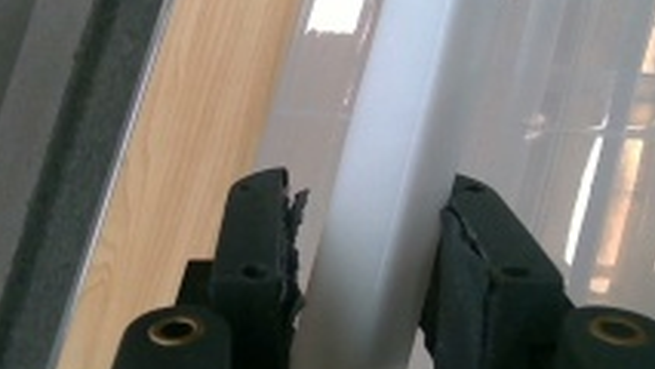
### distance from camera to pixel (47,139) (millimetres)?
Looks like 1425 millimetres.

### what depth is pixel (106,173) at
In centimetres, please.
Approximately 132.7 centimetres.

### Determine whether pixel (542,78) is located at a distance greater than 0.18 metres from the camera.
yes

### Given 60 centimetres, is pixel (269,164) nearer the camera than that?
yes

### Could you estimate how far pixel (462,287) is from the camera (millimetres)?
Around 87 millimetres.

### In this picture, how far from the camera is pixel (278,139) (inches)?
Pixel (278,139) sits about 16.0 inches away.

